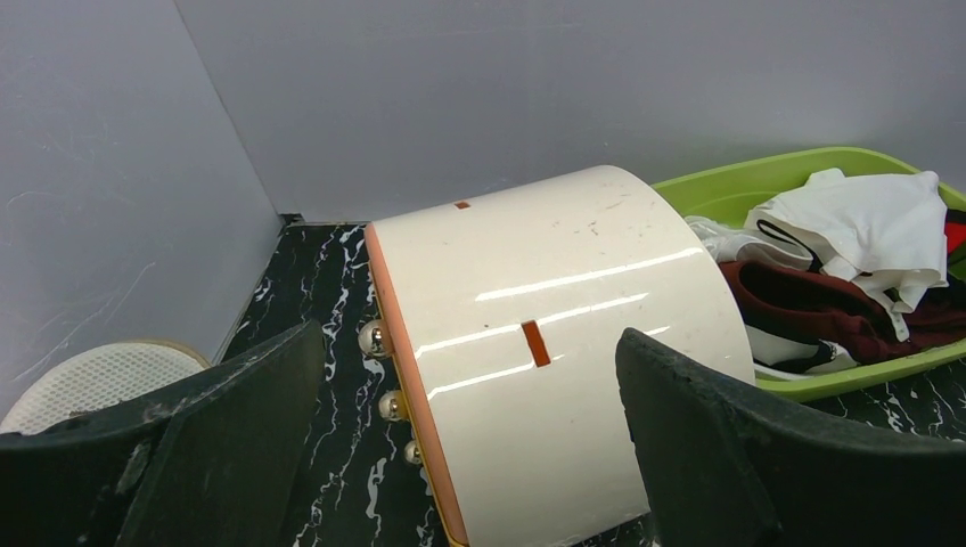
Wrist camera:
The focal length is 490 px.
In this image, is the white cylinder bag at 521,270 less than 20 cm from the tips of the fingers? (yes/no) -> Yes.
